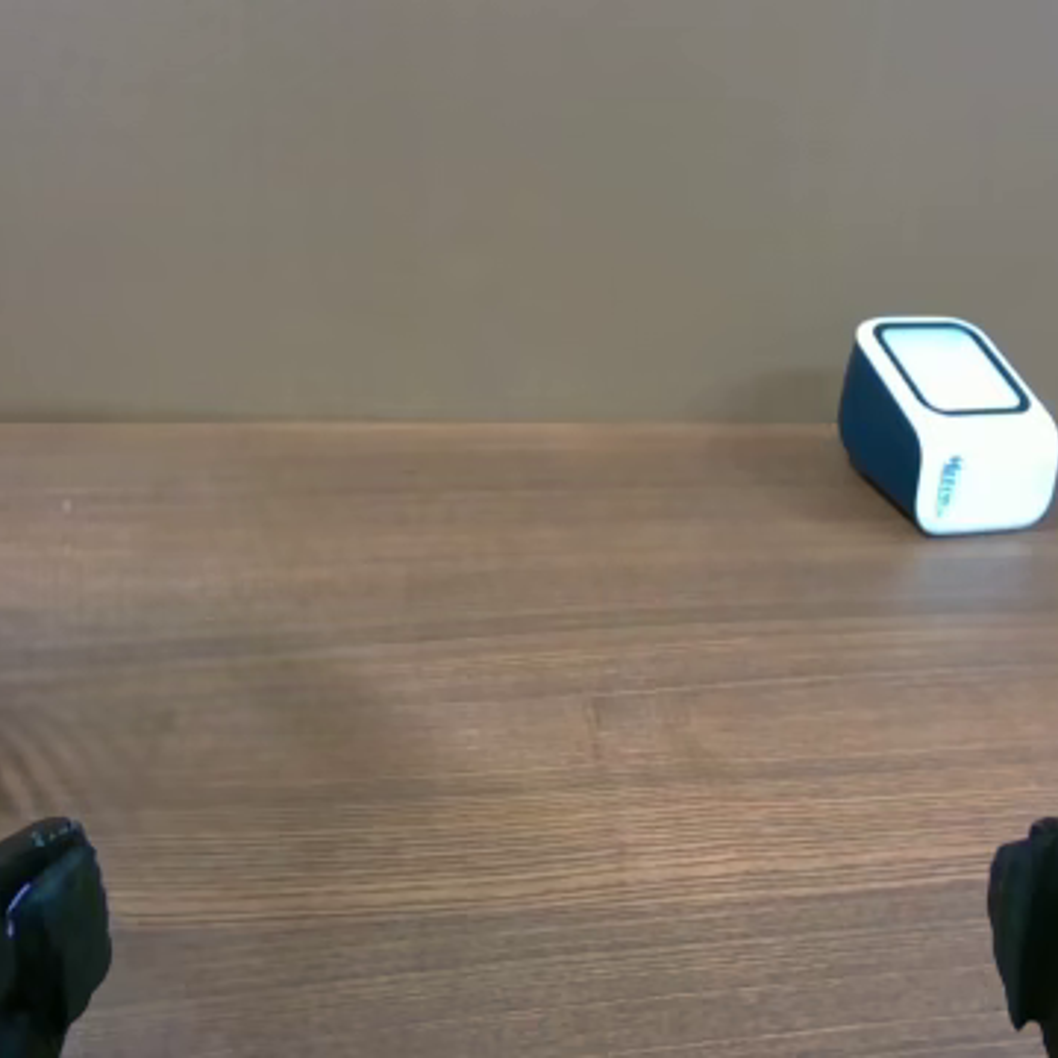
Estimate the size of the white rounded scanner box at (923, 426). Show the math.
Physical span ≈ 11.7 cm
Edge pixels: (839, 426), (1053, 426)
Apparent span = 1053 - 839 = 214 px
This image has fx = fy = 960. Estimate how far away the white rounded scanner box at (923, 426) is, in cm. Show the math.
Distance = focal length * physical span / apparent span = 960 * 11.7 / 214 = 52.5 cm
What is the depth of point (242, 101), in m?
0.519
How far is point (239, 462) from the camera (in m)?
0.555
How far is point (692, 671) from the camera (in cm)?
41.1
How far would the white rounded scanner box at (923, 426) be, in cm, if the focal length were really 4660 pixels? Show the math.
Distance = focal length * physical span / apparent span = 4660 * 11.7 / 214 = 254.8 cm
